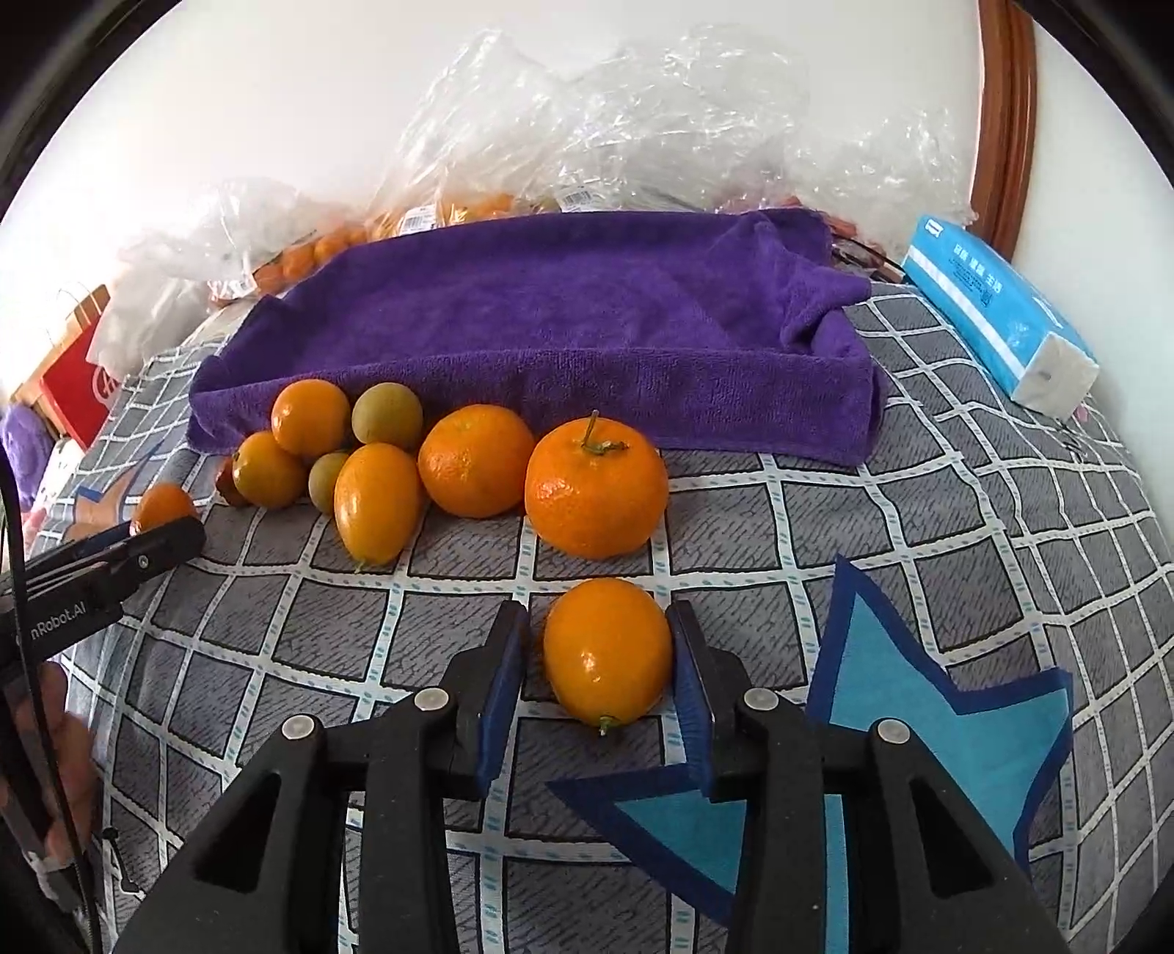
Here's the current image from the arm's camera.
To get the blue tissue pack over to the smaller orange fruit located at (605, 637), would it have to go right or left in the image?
left
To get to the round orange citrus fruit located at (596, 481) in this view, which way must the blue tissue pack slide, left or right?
left
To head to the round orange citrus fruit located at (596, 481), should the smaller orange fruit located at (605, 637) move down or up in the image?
up
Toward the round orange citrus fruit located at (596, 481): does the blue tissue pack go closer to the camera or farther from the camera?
closer
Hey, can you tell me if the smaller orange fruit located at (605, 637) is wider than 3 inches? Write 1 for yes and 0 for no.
0
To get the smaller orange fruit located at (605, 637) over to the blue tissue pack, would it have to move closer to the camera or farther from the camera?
farther
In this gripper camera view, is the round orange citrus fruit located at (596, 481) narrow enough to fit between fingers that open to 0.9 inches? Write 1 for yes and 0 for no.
0
